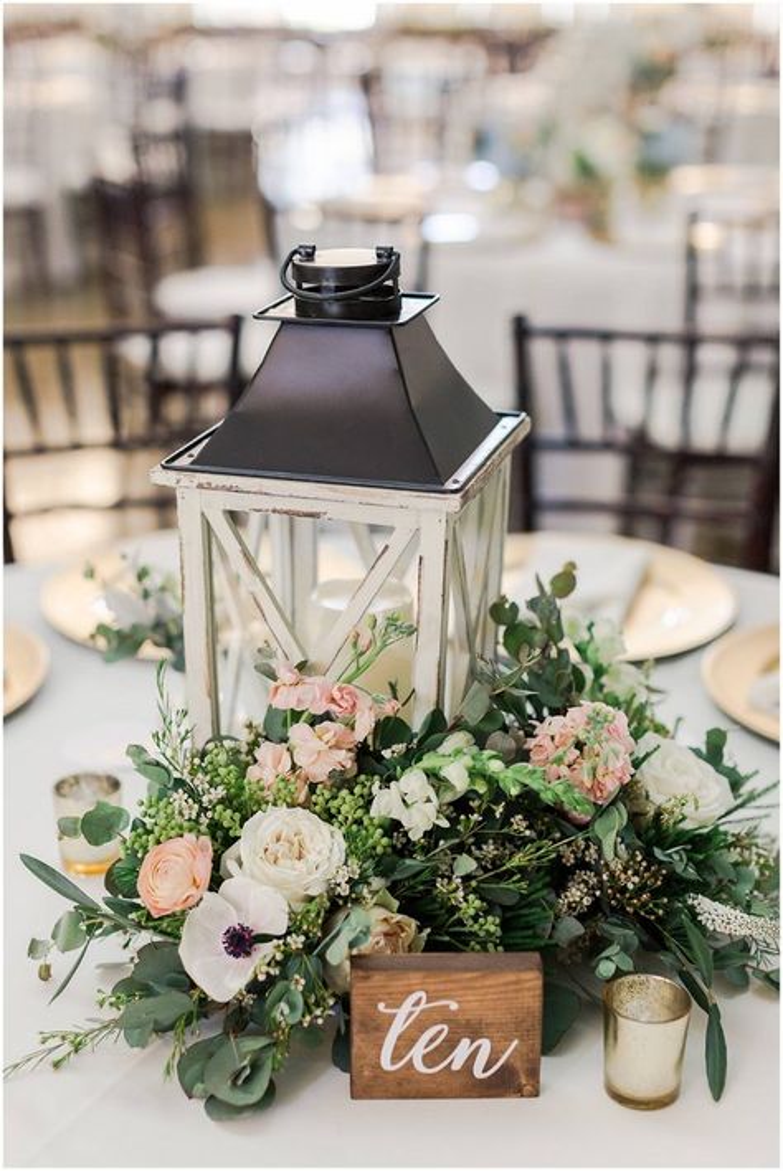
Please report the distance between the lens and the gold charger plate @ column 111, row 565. 211.3 cm.
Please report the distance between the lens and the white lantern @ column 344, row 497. 136.1 cm.
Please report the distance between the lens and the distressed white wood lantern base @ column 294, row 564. 154.0 cm.
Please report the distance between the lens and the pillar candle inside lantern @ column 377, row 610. 151.7 cm.
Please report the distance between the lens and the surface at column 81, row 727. 176.5 cm.
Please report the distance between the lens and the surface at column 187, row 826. 136.2 cm.
